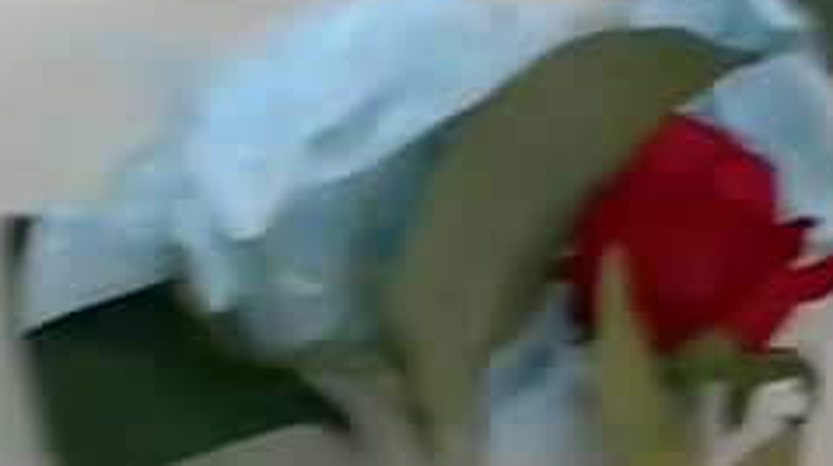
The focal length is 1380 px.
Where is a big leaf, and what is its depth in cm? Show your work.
Pixel: (491, 225)
Opposite edges: (399, 352), (651, 29)
Span in pixels = √((651 - 399)² + (352 - 29)²) = 410 px
Physical span ≈ 8.7 cm
Distance = focal length · physical span / span in pixels = 1380 · 8.7 / 410 = 29.3 cm
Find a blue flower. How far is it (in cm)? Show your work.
Pixel: (274, 173)
Opposite edges: (204, 68), (376, 257)
Span in pixels = √((376 - 204)² + (257 - 68)²) = 256 px
Physical span ≈ 5.1 cm
Distance = focal length · physical span / span in pixels = 1380 · 5.1 / 256 = 27.5 cm
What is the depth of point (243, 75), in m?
0.27
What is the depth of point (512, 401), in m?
0.38
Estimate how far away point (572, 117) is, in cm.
29.9
